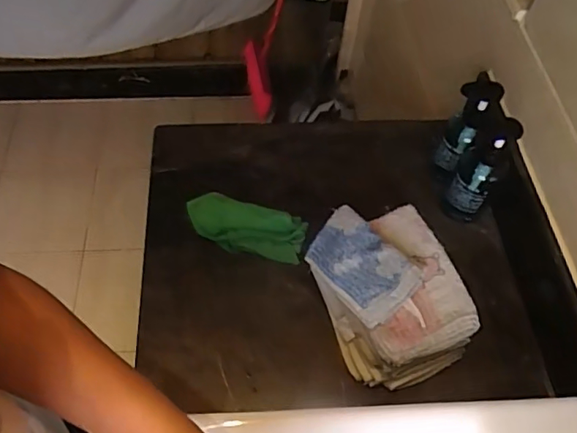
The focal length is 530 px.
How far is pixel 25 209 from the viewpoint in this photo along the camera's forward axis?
5.339 ft

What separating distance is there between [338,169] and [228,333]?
31.8 centimetres

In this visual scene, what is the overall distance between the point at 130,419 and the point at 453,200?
53.4cm

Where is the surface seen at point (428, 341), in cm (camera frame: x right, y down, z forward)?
(15.1, 13.5, 58.3)

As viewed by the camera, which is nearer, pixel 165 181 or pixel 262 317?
pixel 262 317

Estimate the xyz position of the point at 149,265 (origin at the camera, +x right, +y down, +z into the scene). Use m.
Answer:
(-0.184, 0.065, 0.692)

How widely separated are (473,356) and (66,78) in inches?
66.41

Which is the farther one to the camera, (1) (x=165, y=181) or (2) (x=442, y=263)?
(1) (x=165, y=181)

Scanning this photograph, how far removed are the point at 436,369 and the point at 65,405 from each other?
1.410 feet

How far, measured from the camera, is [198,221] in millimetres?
719

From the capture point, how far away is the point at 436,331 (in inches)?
23.00

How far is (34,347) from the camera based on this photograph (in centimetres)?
37.4

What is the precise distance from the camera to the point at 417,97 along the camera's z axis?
5.474 ft

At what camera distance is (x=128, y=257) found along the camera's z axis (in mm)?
1490

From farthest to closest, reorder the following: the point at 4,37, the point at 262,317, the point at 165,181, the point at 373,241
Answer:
the point at 4,37, the point at 165,181, the point at 262,317, the point at 373,241

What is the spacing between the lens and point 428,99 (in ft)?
5.487

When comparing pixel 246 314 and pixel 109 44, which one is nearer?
pixel 246 314

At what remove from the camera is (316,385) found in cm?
64.4

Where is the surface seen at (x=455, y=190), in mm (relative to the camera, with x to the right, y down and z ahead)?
(228, -35, 739)

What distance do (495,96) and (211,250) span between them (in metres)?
0.427

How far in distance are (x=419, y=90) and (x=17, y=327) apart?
1.497 m

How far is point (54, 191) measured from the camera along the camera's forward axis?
5.435 ft

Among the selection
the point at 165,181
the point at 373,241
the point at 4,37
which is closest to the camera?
the point at 373,241
